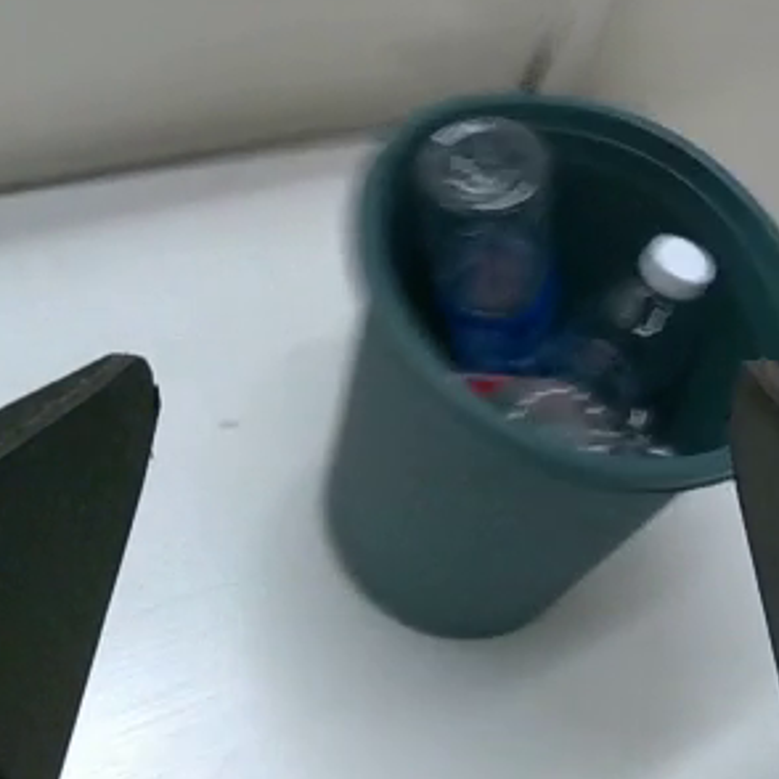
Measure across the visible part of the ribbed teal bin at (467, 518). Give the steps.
Real span ≈ 20.1 cm
Opposite edges: (380, 151), (647, 517)
Span in the image = √((647 − 380)² + (517 − 151)²) = 453 px
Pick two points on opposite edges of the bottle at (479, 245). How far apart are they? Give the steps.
Real span ≈ 6.4 cm
Opposite edges: (428, 248), (550, 242)
Span in the image = √((550 − 428)² + (248 − 242)²) = 122 px
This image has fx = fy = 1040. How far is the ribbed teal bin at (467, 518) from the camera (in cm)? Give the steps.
Depth = focal length × real span ÷ span in the image = 1040 × 20.1 ÷ 453 = 46.1 cm
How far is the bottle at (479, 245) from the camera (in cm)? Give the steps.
Depth = focal length × real span ÷ span in the image = 1040 × 6.4 ÷ 122 = 54.6 cm
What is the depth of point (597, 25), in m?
0.920
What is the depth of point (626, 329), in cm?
58.9
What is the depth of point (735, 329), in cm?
54.1
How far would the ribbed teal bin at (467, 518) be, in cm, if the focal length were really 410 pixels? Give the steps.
Depth = focal length × real span ÷ span in the image = 410 × 20.1 ÷ 453 = 18.2 cm
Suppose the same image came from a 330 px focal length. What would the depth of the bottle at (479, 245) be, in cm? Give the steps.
Depth = focal length × real span ÷ span in the image = 330 × 6.4 ÷ 122 = 17.3 cm
